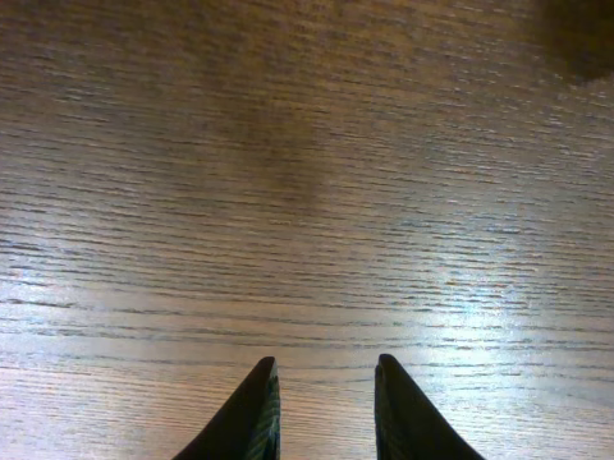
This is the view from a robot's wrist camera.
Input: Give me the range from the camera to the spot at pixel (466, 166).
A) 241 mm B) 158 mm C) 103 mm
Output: C
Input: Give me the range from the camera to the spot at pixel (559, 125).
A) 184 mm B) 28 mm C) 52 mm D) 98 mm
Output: D
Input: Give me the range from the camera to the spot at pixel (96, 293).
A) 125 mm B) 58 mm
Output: A
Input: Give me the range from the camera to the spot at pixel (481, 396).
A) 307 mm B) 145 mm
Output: B
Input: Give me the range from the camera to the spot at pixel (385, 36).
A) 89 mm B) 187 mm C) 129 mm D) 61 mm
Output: A
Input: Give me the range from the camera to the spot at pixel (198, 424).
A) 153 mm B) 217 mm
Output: A
